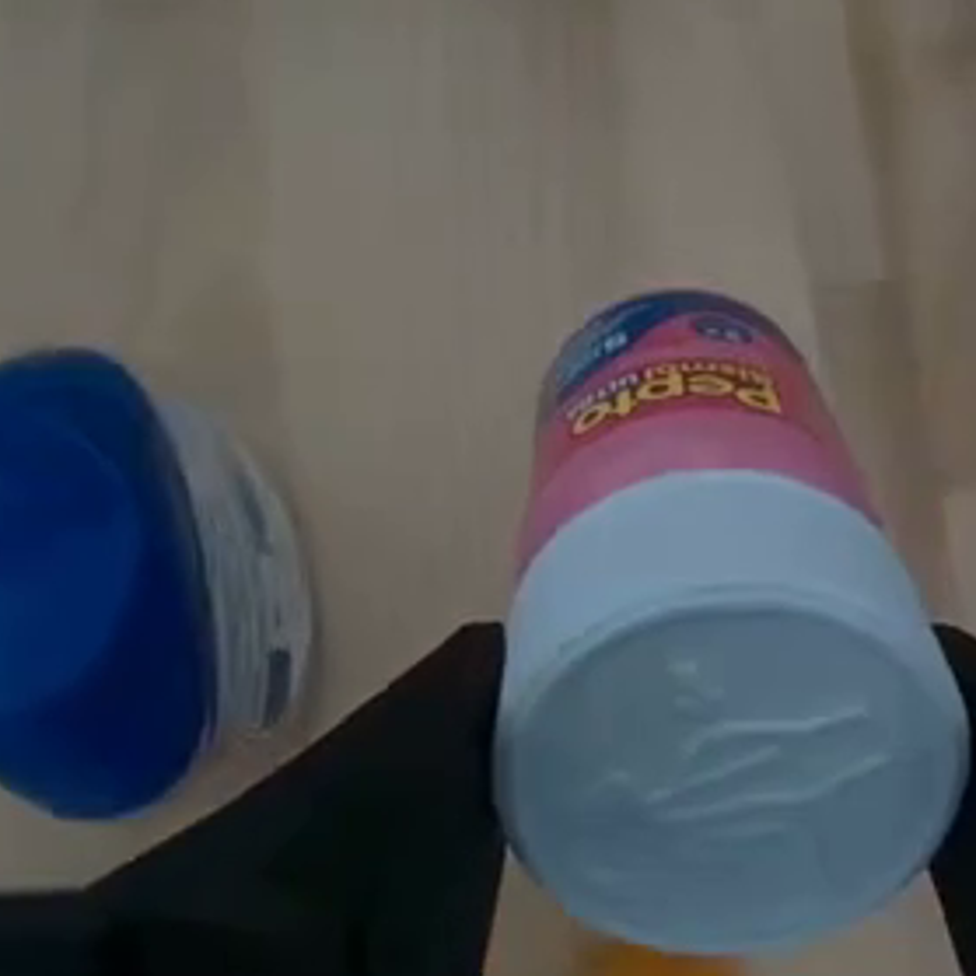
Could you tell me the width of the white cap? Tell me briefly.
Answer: 3.5 cm
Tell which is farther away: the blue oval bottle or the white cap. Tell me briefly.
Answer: Farther: the blue oval bottle
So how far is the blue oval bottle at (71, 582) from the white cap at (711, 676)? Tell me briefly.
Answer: It comes to 9.8 cm.
